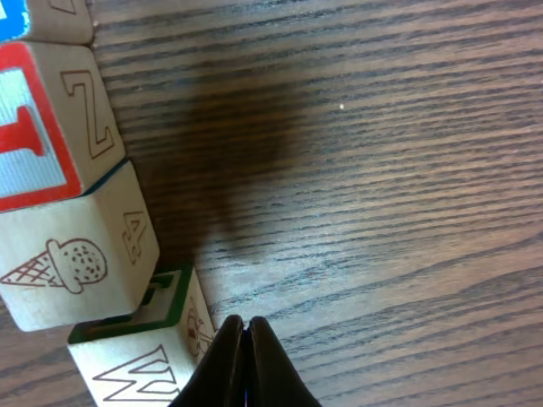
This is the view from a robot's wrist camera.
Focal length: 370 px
between pixel [328, 325] and pixel [223, 383] which is further from camera
1. pixel [328, 325]
2. pixel [223, 383]
1

From where the camera stands, is pixel [212, 39] or pixel [279, 310] closer?
1. pixel [212, 39]
2. pixel [279, 310]
1

For my depth test, please say which of pixel [10, 239] and pixel [510, 285] is the farther object.
1. pixel [10, 239]
2. pixel [510, 285]
2

